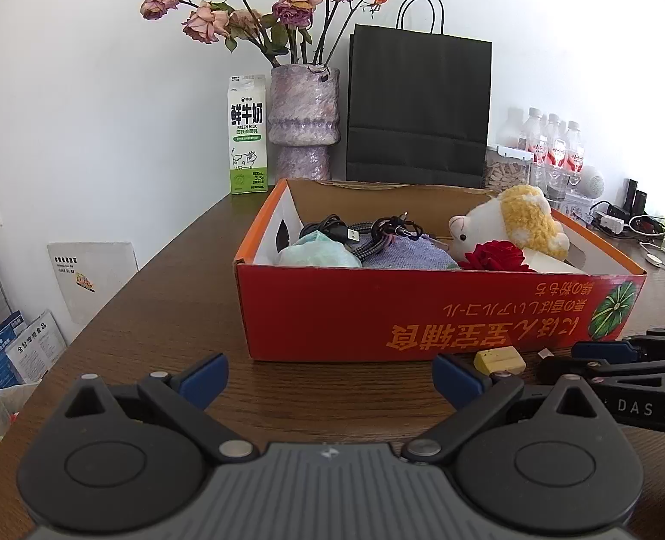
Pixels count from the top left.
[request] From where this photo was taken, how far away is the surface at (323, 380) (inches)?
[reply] 7.5 inches
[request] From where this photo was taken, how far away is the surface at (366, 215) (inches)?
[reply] 15.3 inches
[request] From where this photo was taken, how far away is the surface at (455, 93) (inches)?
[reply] 18.8 inches
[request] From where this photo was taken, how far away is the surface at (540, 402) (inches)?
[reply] 3.1 inches
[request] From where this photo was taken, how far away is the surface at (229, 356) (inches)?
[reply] 8.1 inches
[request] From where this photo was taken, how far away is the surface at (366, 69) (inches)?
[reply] 18.8 inches
